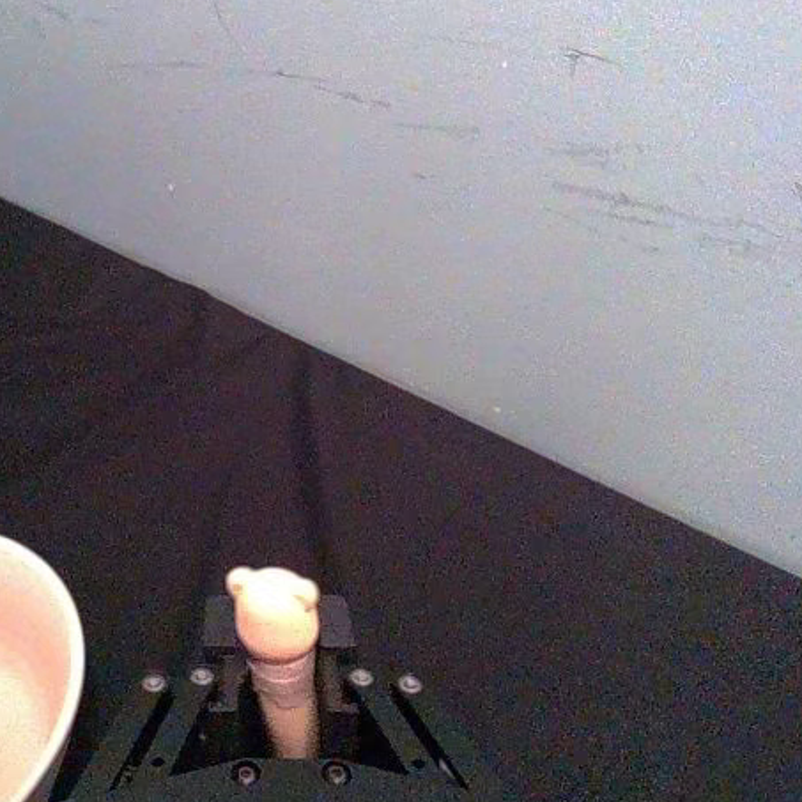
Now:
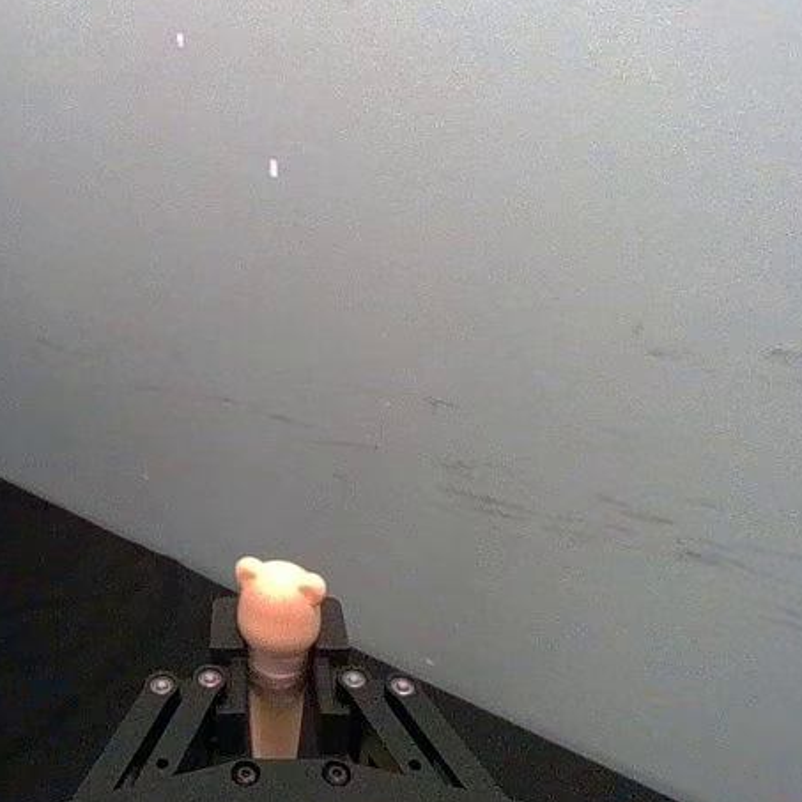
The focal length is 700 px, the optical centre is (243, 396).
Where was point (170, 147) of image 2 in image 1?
out of view
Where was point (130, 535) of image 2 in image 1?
[149, 262]
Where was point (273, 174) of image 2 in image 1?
out of view
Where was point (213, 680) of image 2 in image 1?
on the gripper
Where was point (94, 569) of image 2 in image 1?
[107, 293]
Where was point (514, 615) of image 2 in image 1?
[621, 354]
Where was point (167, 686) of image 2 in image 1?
on the gripper
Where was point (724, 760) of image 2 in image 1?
out of view
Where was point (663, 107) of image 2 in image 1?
out of view
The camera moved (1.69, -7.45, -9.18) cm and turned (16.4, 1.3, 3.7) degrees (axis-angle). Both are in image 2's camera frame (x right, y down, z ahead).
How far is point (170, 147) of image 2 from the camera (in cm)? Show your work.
Match in image 1: out of view, so can't triangulate
Depth by eye ≈ 51.8 cm
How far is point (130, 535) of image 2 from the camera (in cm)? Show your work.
Match in image 1: (149, 262)
Lens distortion: small
Corrected for the turn = (149, 262) rotated by (-16.4, -1.3, -3.7) degrees = (132, 471)
Shift in y = 471 − 535 = -64 px
Pixels from centre = 471 − 396 = 75 px
Depth = (focal length × move down − pixels from centre × move ahead) / shift = (700 × (-7.45) − 75 × (-9.18)) / (-64) = (-5215 − (-688.5)) / (-64) = -4526.5 / (-64) = 70.7 cm
